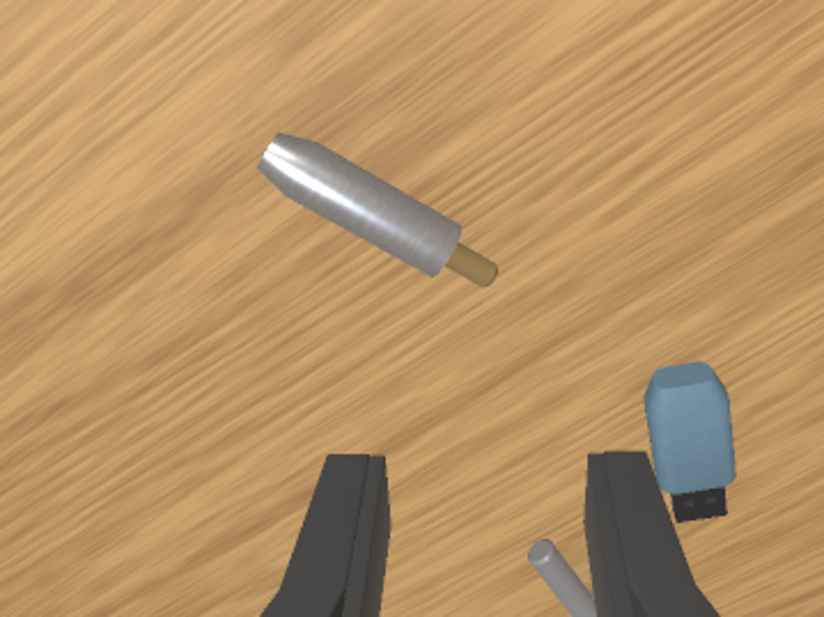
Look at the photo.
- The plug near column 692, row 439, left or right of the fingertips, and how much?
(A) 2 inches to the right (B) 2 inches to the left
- (A)
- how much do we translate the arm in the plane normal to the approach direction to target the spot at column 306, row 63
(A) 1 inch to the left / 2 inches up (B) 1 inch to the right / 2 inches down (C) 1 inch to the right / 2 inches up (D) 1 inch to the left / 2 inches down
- (A)
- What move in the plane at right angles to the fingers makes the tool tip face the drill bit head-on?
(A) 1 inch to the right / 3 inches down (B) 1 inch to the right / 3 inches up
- (A)
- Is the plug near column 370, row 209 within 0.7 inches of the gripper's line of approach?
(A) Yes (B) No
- (B)
